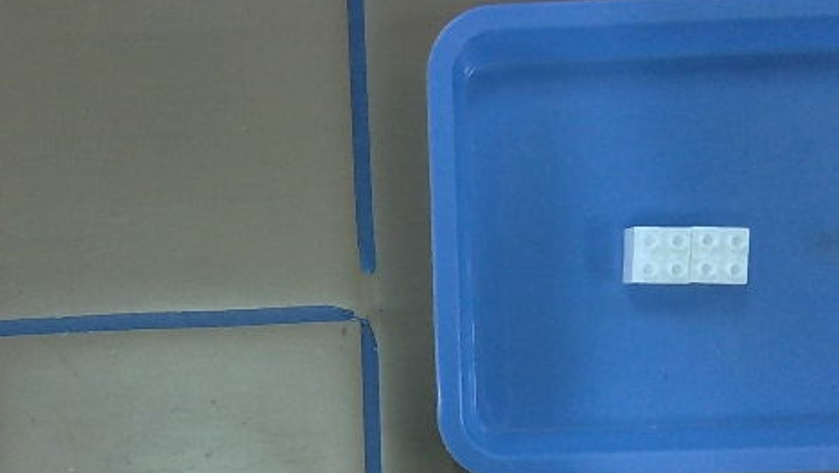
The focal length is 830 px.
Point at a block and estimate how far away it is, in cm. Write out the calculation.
Position in the image: (656, 252)
Edge pixels: (624, 255), (690, 255)
Apparent span = 690 - 624 = 66 px
Physical span ~ 3.7 cm
Depth = focal length * physical span / apparent span = 830 * 3.7 / 66 = 46.5 cm
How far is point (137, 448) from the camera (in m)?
0.512
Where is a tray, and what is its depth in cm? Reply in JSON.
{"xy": [584, 121], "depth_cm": 49.2}
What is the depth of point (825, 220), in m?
0.488
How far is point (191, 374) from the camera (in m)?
0.509
